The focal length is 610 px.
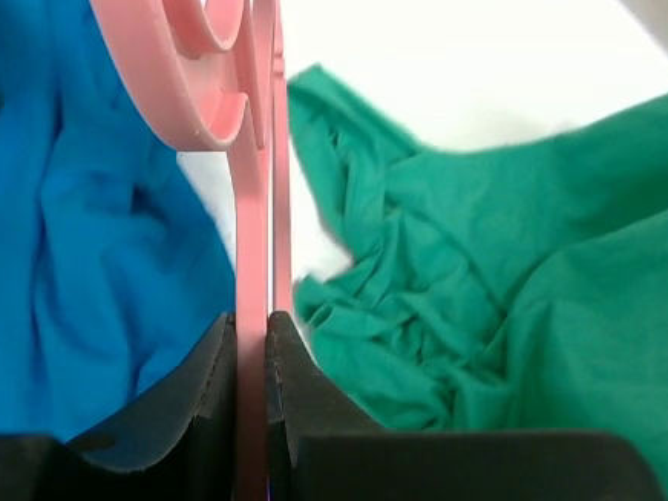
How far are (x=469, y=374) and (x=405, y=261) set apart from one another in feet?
0.272

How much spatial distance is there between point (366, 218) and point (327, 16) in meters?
0.163

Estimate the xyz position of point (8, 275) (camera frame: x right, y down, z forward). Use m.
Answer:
(-0.178, 0.013, 0.315)

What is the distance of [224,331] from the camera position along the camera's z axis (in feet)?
0.412

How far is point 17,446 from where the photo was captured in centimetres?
3.2

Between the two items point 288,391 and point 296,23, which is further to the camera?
point 296,23

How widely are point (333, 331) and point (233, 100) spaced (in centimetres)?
29.2

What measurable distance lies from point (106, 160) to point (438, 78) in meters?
0.265

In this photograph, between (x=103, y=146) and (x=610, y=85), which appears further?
(x=610, y=85)

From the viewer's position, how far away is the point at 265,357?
0.368 ft

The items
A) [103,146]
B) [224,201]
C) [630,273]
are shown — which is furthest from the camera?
[224,201]

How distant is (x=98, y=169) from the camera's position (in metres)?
0.308

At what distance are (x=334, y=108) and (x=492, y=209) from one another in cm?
13.3

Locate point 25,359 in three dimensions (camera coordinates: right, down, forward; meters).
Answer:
(-0.166, 0.059, 0.311)

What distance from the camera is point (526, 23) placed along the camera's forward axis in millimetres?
502

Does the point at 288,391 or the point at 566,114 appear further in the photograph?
the point at 566,114

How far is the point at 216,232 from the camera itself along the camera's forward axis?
1.175 ft

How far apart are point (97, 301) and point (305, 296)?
13.1 cm

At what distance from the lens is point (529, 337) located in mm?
390

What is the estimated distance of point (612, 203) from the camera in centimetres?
43.9

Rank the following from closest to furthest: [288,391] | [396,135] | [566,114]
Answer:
[288,391]
[396,135]
[566,114]

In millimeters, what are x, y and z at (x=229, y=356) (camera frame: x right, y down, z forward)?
(-20, 19, 111)

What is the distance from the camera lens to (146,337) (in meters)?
0.325
